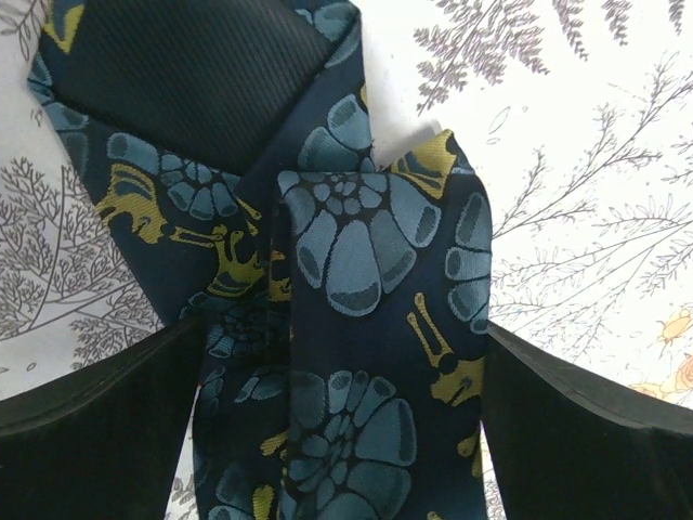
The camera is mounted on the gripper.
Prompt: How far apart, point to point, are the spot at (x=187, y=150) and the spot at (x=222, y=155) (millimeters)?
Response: around 9 millimeters

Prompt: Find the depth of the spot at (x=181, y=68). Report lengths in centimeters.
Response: around 11.2 centimeters

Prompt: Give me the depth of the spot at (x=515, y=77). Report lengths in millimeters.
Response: around 136 millimeters

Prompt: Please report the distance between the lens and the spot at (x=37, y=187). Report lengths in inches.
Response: around 4.8 inches

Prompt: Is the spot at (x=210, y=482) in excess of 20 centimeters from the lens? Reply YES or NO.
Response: NO

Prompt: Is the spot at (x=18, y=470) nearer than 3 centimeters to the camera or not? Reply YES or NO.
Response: NO

